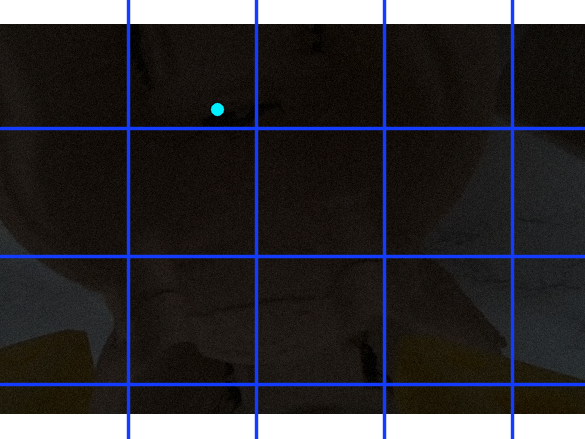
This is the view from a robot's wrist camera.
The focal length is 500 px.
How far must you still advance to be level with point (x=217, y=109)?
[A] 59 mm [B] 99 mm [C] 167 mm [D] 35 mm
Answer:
A
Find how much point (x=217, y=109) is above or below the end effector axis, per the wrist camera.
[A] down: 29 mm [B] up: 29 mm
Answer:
B
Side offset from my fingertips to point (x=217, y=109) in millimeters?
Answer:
left: 7 mm
